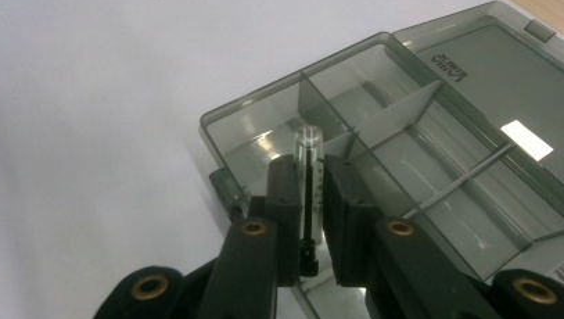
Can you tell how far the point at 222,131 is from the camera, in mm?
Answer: 172 mm.
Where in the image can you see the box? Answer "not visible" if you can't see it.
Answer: 265,108
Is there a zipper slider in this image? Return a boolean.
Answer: false
